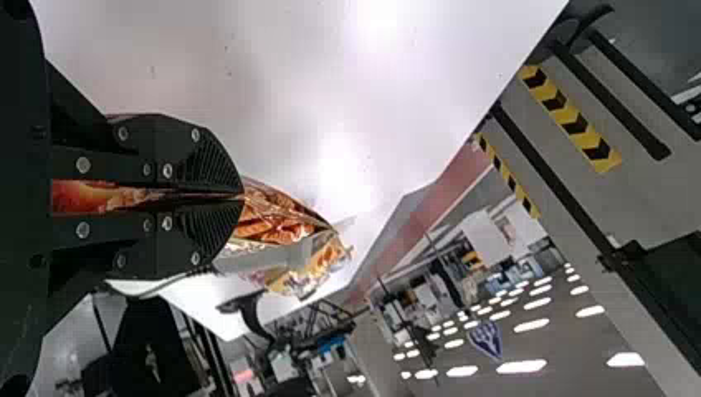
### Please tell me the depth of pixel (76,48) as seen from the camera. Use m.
I'd say 0.210 m.

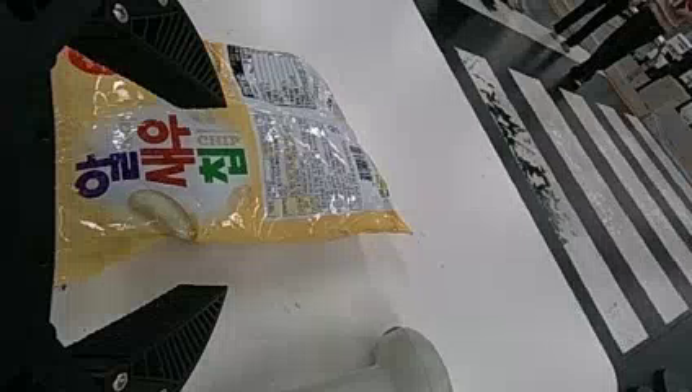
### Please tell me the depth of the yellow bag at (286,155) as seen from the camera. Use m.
I'd say 0.245 m.

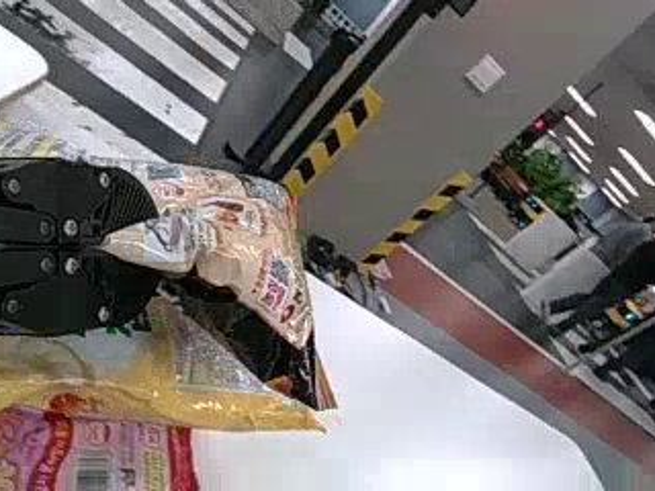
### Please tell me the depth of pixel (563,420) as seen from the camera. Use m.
I'd say 3.427 m.

